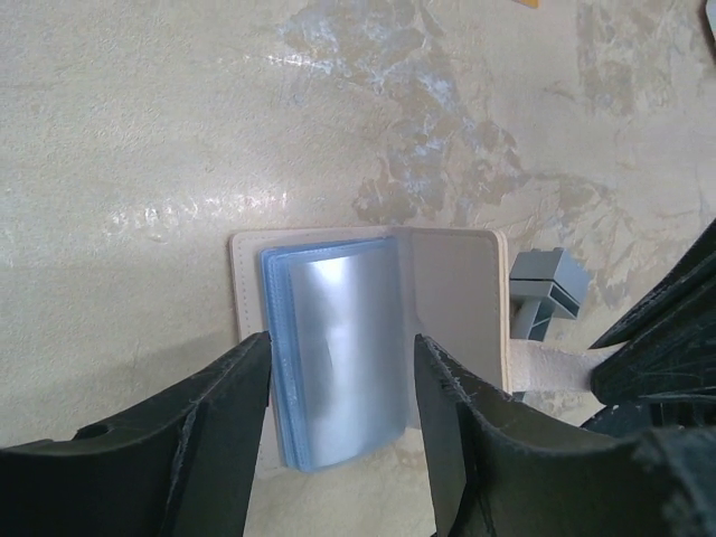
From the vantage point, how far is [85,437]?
67 mm

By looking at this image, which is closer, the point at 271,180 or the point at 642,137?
the point at 271,180

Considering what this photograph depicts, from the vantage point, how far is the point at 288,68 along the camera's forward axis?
0.634ft

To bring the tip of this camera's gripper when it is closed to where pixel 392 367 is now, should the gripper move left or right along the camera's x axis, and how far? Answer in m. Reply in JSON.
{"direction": "right", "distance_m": 0.021}

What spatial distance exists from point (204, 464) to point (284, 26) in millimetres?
182

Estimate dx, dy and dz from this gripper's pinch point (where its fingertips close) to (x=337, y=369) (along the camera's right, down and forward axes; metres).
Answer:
(-0.004, 0.018, 0.042)

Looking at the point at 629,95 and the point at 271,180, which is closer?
the point at 271,180

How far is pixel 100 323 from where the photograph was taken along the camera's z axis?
0.513ft

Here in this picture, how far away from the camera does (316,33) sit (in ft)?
0.657

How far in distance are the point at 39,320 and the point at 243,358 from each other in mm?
84

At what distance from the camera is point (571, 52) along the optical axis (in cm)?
30.2

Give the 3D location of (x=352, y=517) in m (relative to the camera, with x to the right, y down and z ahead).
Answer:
(-0.006, 0.120, 0.212)

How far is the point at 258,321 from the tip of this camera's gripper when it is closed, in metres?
0.053

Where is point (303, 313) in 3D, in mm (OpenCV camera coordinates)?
(-26, 17, 184)

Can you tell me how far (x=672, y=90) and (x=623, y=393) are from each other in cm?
36.2

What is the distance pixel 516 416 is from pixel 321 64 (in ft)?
0.590

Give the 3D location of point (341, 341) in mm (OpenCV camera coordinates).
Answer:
(-10, 30, 191)

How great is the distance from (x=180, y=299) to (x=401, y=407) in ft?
0.372

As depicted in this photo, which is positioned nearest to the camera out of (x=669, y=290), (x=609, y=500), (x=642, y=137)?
(x=609, y=500)

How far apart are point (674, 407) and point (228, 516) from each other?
1.296 ft

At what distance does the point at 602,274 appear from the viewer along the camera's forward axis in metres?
0.324

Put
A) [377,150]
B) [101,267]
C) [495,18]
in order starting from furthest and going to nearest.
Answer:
[495,18], [377,150], [101,267]

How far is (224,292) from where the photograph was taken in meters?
0.180

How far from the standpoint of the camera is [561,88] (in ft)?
0.971

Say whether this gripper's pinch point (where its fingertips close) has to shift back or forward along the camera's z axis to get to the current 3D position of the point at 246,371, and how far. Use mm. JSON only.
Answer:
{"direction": "back", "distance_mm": 34}

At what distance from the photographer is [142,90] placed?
163 millimetres

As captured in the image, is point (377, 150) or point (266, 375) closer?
point (266, 375)
